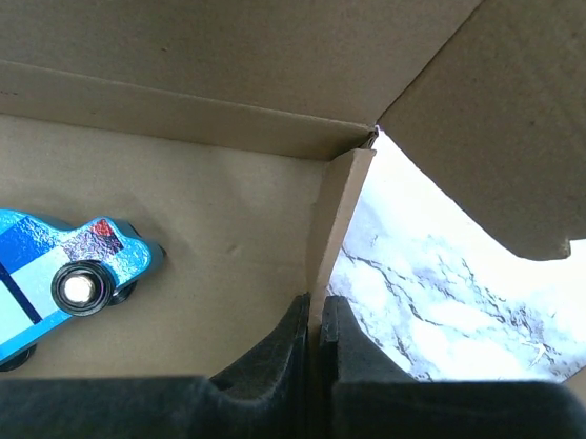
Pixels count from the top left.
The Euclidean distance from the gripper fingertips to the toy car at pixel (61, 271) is 8.0 cm.
